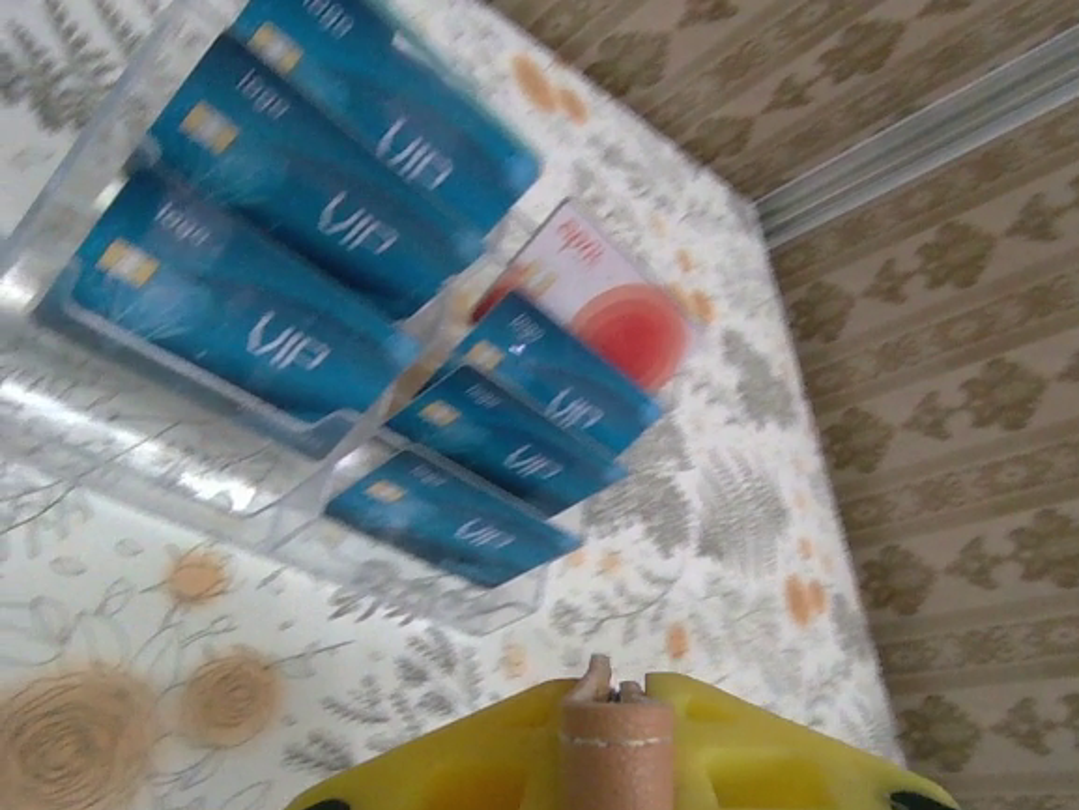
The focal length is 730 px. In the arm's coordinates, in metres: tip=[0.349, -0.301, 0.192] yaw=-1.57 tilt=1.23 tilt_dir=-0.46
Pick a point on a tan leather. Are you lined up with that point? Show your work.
Tan leather: at (618, 767)
Spot straight below the gripper: (92, 808)
Offset right in the picture: about -0.026 m (measured parallel to the ground, though from here the point appears right of the landing spot)
Offset up in the picture: about -0.011 m (measured parallel to the ground, though from here the point appears above the landing spot)
Picture right, in the arm's axes = (cos(yaw), sin(yaw)) = (cos(-1.57), sin(-1.57)) = (0.001, -1.000)
Picture up, in the arm's axes = (-sin(yaw), cos(yaw)) = (1.000, 0.001)
Move = offset right * picture right + offset up * picture up = -0.026 * (0.001, -1.000) + (-0.011) * (1.000, 0.001) = (-0.011, 0.026) m
New position = tip + move = (0.349, -0.301) + (-0.011, 0.026) = (0.338, -0.275) m
Distance to move = sqrt((-0.011)^2 + 0.026^2) = 0.028 m
Lined up (within 0.02 m)? 0.028 >= 0.02, so no
